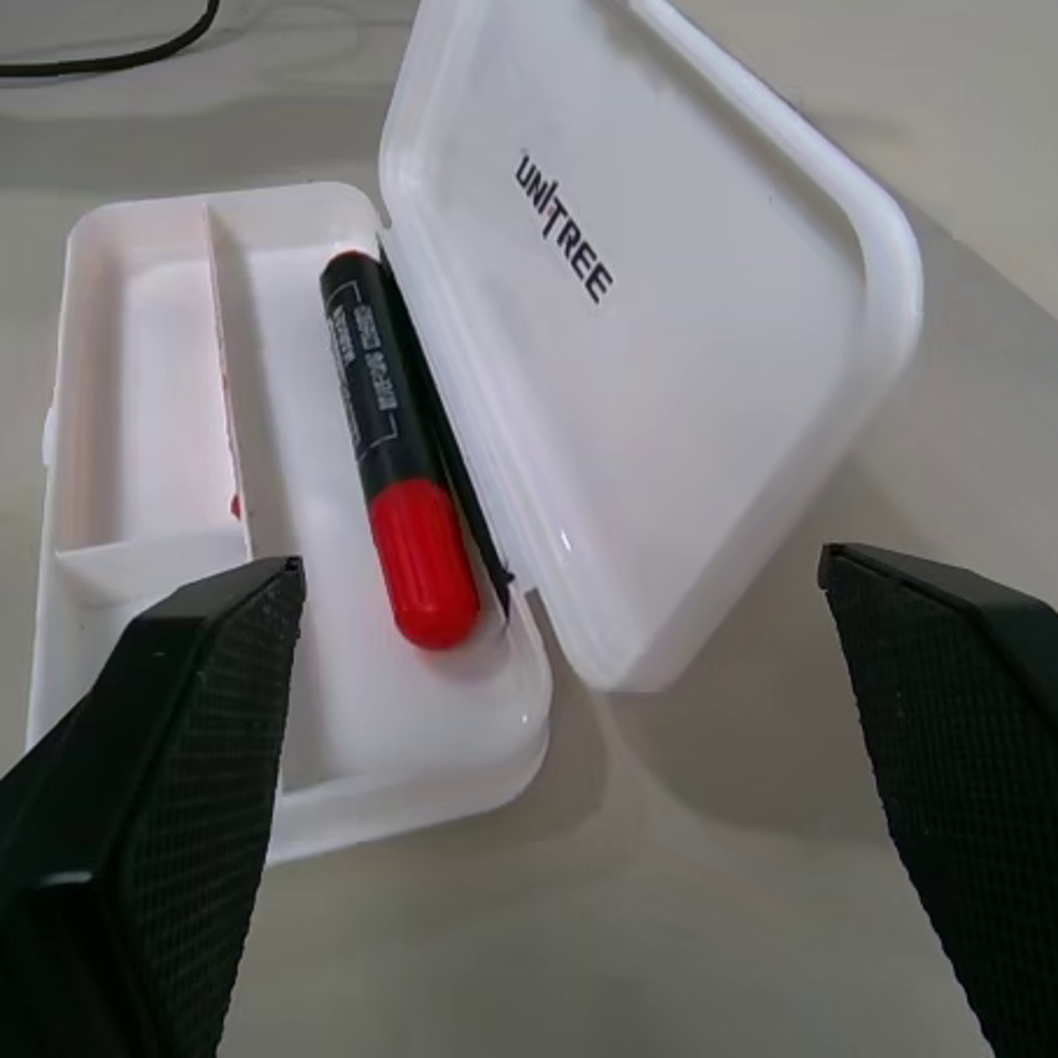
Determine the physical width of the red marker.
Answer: 0.016 meters
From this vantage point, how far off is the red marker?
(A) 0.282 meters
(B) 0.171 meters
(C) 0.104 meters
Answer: (B)
